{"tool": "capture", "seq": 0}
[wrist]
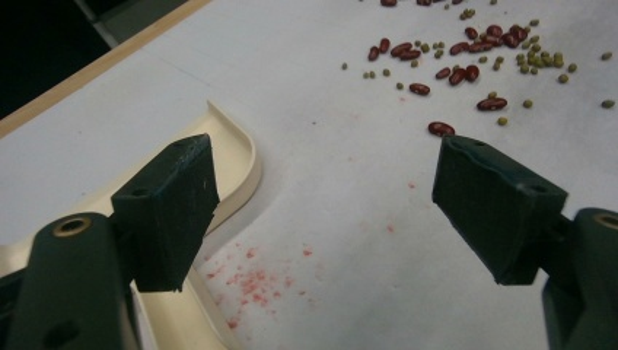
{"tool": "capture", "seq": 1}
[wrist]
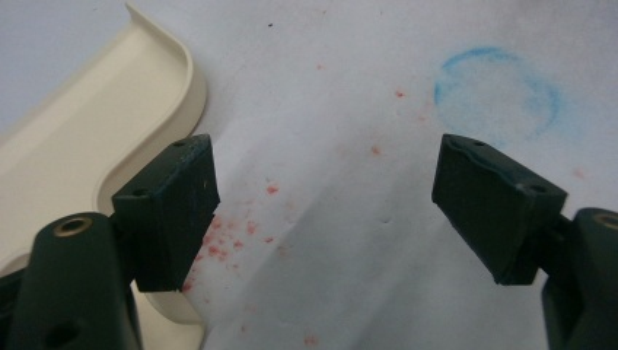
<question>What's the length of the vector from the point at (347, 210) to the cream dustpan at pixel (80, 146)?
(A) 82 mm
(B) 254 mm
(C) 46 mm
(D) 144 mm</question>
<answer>(D)</answer>
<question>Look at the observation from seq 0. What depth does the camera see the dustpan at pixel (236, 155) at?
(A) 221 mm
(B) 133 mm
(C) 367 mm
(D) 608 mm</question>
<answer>(A)</answer>
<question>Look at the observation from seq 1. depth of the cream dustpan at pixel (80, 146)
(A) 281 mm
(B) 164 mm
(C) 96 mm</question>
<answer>(B)</answer>
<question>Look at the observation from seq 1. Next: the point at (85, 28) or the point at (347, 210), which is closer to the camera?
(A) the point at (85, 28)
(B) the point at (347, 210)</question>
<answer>(B)</answer>
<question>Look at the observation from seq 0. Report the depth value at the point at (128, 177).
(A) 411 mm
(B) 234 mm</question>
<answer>(B)</answer>
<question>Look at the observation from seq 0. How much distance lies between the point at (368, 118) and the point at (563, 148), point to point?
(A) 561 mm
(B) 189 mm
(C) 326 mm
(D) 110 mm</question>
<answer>(D)</answer>
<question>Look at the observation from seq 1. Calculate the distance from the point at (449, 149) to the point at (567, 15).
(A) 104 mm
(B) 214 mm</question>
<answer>(A)</answer>
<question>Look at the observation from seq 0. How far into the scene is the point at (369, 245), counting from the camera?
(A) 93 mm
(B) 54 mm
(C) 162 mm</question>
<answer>(C)</answer>
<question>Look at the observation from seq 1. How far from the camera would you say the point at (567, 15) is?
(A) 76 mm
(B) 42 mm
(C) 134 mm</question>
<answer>(C)</answer>
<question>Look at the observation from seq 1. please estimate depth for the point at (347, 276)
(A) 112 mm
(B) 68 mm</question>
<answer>(A)</answer>
